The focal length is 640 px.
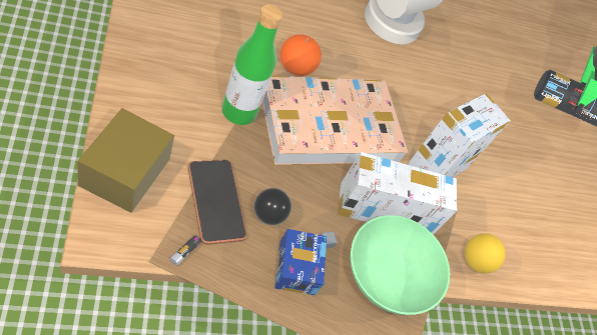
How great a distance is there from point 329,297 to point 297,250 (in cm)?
9.0

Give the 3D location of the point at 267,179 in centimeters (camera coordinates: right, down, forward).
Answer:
(-4.9, 2.0, 103.5)

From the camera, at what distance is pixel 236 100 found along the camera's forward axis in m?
1.03

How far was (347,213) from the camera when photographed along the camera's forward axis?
3.373ft

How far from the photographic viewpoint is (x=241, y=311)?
162.5 centimetres

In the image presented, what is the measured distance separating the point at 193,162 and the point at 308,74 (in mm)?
282

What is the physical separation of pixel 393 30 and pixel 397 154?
29.7 cm

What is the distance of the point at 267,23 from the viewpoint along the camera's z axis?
2.967ft

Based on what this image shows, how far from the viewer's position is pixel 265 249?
0.97 meters

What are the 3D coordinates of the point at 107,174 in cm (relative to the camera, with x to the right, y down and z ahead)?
(-25.6, 1.0, 88.9)

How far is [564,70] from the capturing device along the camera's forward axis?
4.625 feet

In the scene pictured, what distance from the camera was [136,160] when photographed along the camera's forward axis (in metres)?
0.91

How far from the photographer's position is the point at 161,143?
0.94 metres

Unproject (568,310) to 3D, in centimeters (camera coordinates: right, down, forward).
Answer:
(47.3, 25.2, 108.0)

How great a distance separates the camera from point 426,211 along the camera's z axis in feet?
3.26
